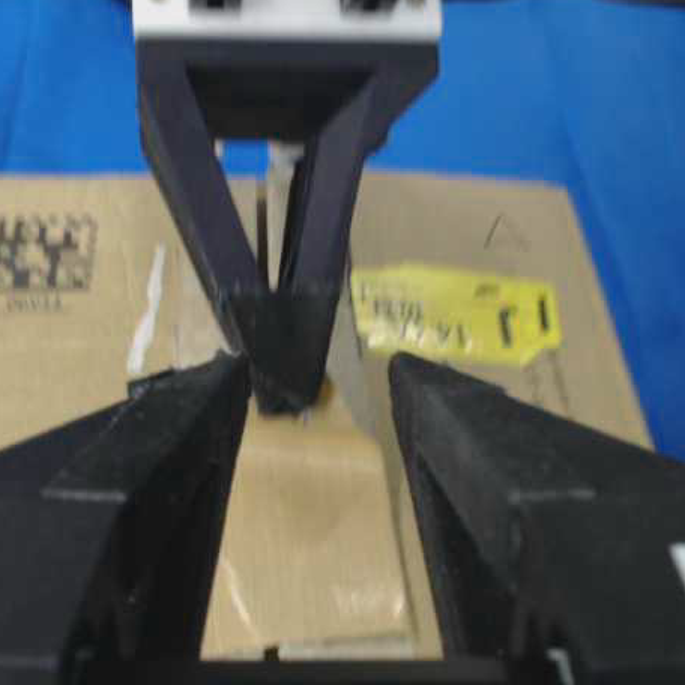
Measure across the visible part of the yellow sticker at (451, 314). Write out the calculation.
Physical size ~ 6.1 cm
Endpoints: (355, 305), (561, 326)
Apparent size = sqrt((561 - 355)**2 + (326 - 305)**2) = 207 px
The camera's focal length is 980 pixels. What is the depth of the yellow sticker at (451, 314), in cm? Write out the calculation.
Distance from the camera = focal length * physical size / apparent size = 980 * 6.1 / 207 = 28.9 cm
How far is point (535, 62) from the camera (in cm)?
55.2
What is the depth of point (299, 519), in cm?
23.1
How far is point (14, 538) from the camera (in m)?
0.090
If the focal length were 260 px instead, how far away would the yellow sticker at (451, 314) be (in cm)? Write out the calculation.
Distance from the camera = focal length * physical size / apparent size = 260 * 6.1 / 207 = 7.7 cm
